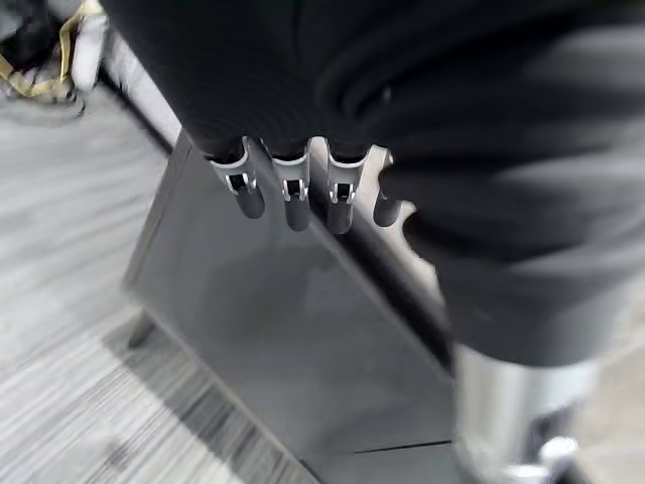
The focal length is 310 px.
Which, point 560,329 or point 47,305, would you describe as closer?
point 560,329

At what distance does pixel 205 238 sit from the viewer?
1.326ft

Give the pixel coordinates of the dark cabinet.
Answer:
(282, 344)

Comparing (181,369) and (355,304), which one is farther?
(181,369)

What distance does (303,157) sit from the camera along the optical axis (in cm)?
14.5

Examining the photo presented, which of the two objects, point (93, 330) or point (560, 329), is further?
point (93, 330)

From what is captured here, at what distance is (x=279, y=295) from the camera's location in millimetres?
395

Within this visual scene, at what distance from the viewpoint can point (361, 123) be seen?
68 millimetres

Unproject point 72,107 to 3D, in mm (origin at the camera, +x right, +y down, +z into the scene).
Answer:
(-652, -389, 798)

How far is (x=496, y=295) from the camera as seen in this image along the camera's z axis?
65mm

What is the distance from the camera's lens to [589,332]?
0.207ft

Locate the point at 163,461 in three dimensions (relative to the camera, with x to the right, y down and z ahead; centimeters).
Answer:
(-30.3, 36.7, 57.9)

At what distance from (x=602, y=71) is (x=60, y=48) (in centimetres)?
119.2

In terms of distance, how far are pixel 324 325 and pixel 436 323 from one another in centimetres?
13.4

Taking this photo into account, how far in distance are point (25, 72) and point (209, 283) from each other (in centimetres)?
81.5

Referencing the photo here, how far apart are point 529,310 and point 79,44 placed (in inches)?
45.90

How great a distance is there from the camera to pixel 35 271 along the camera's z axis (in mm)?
590

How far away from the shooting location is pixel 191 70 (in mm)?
67
